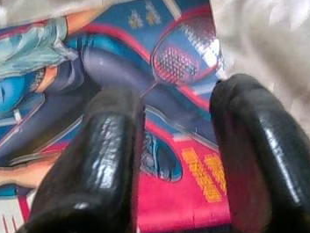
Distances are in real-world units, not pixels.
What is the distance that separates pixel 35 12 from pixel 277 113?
8.93 inches

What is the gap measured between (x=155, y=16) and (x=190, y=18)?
0.068ft

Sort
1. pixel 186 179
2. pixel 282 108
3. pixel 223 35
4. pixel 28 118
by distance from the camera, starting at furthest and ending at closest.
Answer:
pixel 223 35 → pixel 28 118 → pixel 186 179 → pixel 282 108

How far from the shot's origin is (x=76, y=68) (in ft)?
0.67

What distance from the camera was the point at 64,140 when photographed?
0.579 feet

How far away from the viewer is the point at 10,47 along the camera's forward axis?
224mm

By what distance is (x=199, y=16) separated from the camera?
21.0cm

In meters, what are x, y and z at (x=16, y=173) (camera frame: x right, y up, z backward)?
(-0.066, -0.028, -0.169)

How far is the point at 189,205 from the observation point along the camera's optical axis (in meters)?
0.15

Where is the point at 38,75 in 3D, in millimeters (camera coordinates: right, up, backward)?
(-67, 23, -206)

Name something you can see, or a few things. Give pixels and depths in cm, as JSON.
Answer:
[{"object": "book", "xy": [24, 119], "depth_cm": 18.8}]

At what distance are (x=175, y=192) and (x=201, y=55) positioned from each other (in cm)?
8.1

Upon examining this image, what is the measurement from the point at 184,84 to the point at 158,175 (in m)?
0.05

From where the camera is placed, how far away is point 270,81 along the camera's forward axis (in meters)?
0.21

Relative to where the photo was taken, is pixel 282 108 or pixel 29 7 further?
pixel 29 7

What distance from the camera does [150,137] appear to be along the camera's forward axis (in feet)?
0.56

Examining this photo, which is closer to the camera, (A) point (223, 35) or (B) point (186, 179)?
(B) point (186, 179)

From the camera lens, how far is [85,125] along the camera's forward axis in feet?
0.27
